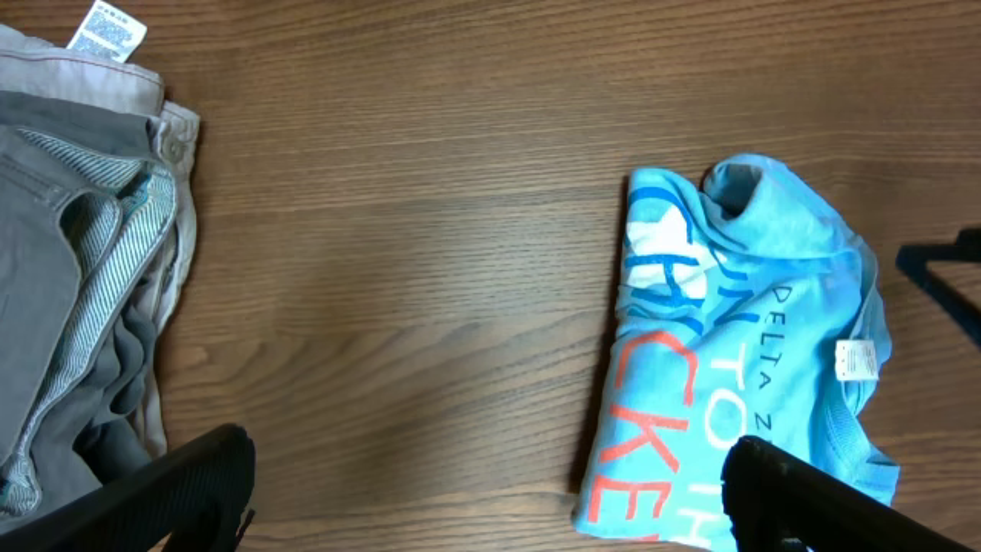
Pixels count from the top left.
<question>How far are the tips of the gripper jaws from the light blue T-shirt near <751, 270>?</question>
<answer>307 millimeters</answer>
<question>Forward gap along the gripper's axis between gripper tips and the white tag near <856, 367>?</question>
<answer>198 millimeters</answer>
<question>Could you tell me how far to the left or right the white tag near <856, 367> is from the fingers?</question>
<answer>right by 242 millimeters</answer>
